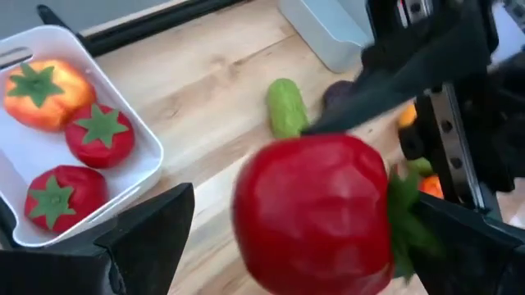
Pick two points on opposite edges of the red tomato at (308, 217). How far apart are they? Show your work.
True size ≈ 4.7 cm
Edges: (233, 222), (387, 212)
Size in pixels = √((387 - 233)² + (222 - 212)²) = 154 px
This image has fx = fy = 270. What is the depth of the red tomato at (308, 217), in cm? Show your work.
Depth = focal length × true size / size in pixels = 270 × 4.7 / 154 = 8.2 cm
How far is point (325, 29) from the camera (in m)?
0.407
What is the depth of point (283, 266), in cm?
7.7
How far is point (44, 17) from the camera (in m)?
0.325
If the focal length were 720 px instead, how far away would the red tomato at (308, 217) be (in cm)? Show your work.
Depth = focal length × true size / size in pixels = 720 × 4.7 / 154 = 22.0 cm
